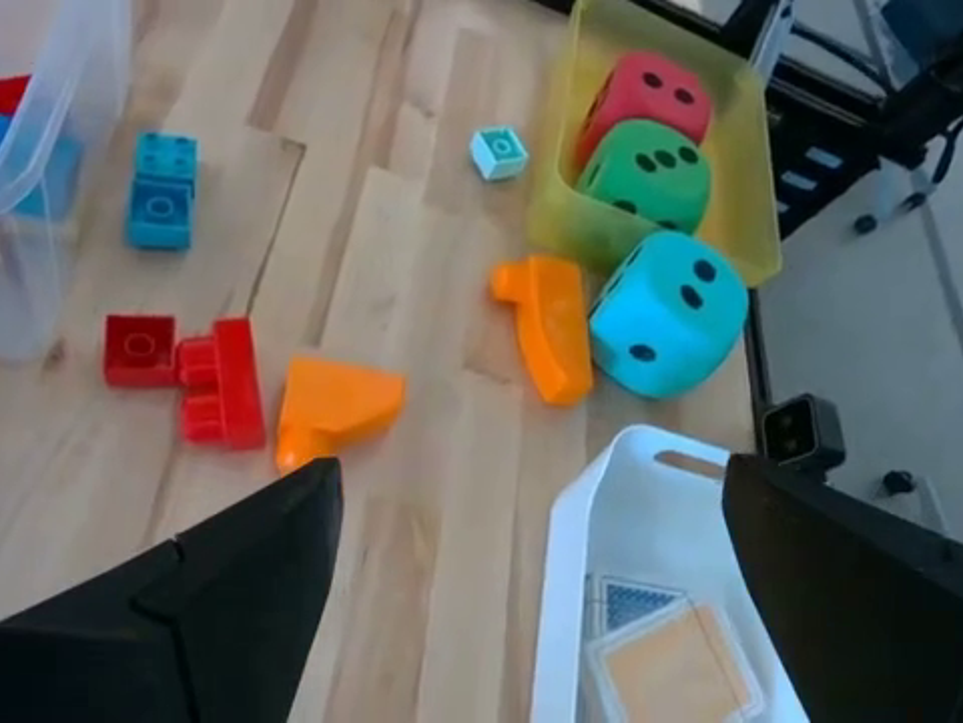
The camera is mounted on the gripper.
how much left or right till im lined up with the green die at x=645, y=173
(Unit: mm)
Roughly 100 mm right for the green die at x=645, y=173.

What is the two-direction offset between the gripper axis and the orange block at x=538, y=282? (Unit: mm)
The in-plane displacement from the gripper axis to the orange block at x=538, y=282 amounts to 28 mm right and 38 mm down.

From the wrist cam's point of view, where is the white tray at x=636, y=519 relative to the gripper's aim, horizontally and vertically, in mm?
About 84 mm right and 164 mm down.

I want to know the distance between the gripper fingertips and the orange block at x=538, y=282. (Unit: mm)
I estimate 328 mm.

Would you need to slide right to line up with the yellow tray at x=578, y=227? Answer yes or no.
yes

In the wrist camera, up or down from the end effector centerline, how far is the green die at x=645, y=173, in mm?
I'd say 29 mm up.

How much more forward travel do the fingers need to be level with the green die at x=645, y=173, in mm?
That'd be 360 mm.

